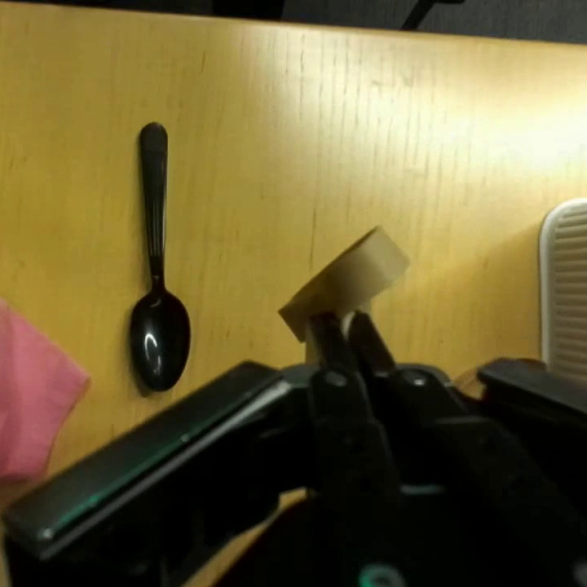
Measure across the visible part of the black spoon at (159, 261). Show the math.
Real span: about 15.7 cm
Edge pixels: (159, 124), (159, 391)
Apparent span = 391 - 124 = 267 px
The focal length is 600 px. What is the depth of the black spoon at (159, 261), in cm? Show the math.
Distance = focal length * real span / apparent span = 600 * 15.7 / 267 = 35.3 cm
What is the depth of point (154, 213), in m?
0.351
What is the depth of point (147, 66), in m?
0.361
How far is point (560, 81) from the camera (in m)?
0.364
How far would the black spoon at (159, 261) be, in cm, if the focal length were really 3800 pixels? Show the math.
Distance = focal length * real span / apparent span = 3800 * 15.7 / 267 = 223.4 cm
